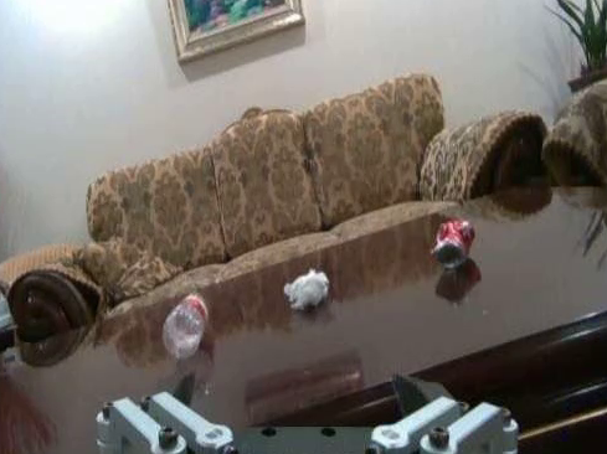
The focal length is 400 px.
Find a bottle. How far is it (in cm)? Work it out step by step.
Location: (185, 323)
Edge pixels: (167, 319), (203, 332)
Size in pixels = sqrt((203 - 167)^2 + (332 - 319)^2) = 38 px
True size ≈ 6.2 cm
Distance from the camera = focal length * true size / size in pixels = 400 * 6.2 / 38 = 65.3 cm
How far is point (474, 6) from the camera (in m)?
2.39
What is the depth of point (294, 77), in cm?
244.6
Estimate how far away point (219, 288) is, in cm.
103.9
